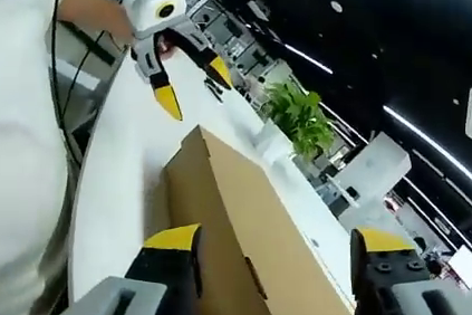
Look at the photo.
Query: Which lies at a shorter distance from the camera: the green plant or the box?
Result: The box is the nearer one.
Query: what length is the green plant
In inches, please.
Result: It measures roughly 13.8 inches.
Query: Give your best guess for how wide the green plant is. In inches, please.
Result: About 7.5 inches.
